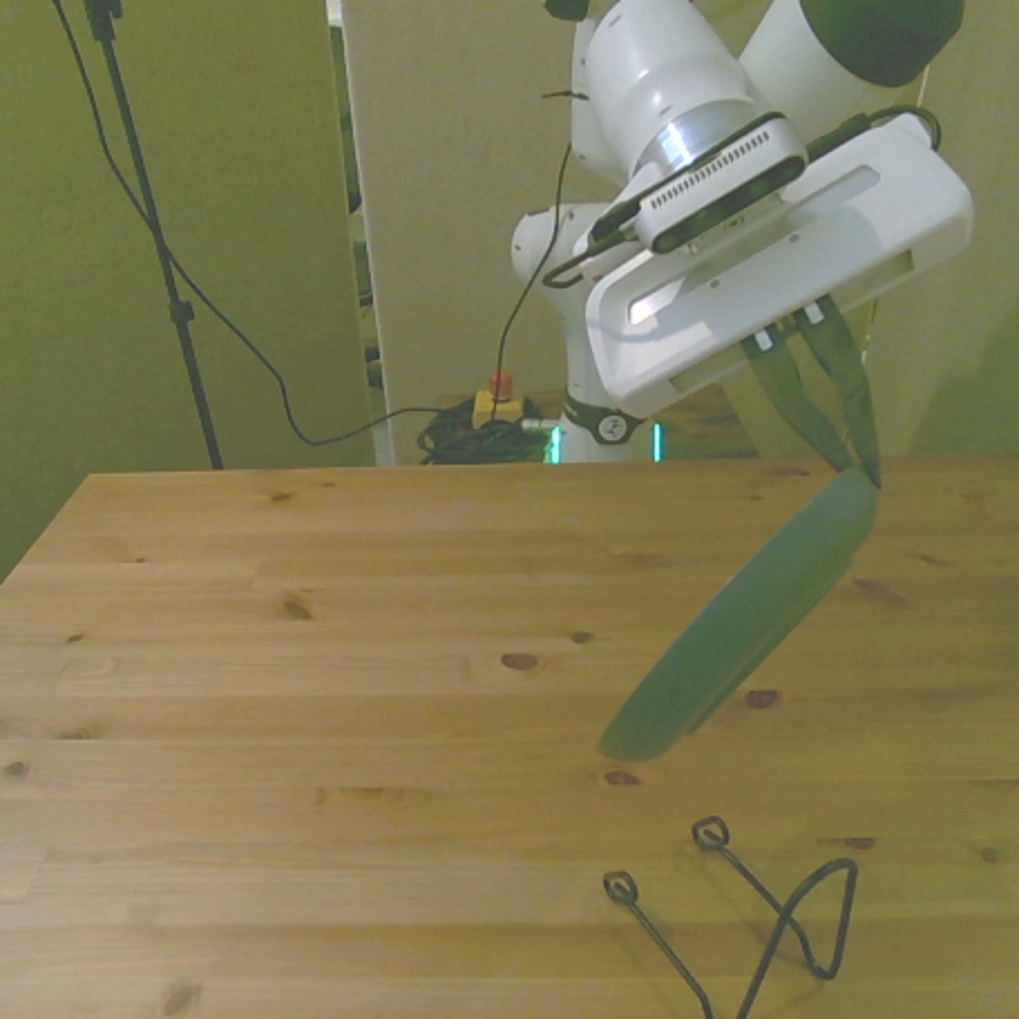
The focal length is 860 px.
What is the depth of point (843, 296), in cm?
45.3
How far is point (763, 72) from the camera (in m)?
0.508
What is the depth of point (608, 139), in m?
0.520
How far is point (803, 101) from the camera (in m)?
0.500
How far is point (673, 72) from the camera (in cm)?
48.2
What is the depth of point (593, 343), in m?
0.486
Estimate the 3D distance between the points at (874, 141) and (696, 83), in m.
0.104
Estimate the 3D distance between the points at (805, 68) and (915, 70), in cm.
6.1
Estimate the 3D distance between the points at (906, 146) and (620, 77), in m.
0.167
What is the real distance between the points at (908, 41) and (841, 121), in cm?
5.2
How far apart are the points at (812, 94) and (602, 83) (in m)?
0.121
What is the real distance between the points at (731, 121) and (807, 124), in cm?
8.1
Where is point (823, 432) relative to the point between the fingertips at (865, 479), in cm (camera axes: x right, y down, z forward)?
-1.8, -2.3, 0.5
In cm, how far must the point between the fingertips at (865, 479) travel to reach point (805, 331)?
8.2
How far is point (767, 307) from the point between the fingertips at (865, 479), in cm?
10.2
